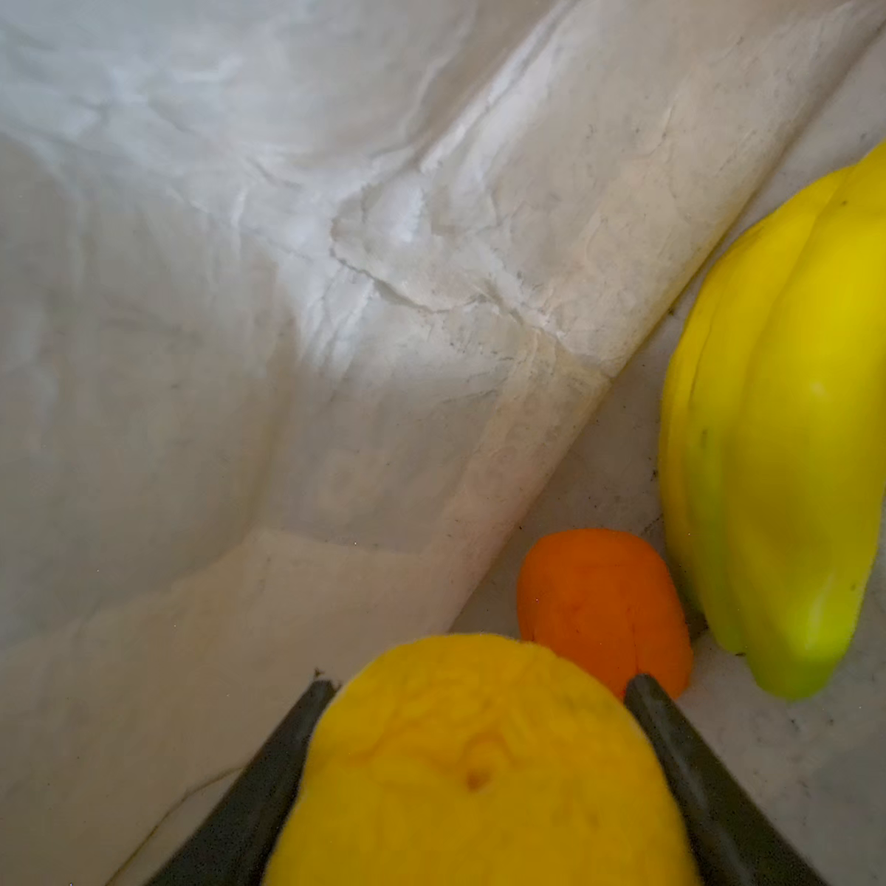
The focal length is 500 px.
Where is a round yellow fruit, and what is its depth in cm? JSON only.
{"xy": [484, 770], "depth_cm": 6.2}
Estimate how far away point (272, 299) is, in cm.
10.3
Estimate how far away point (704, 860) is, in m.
0.064
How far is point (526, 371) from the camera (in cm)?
15.6
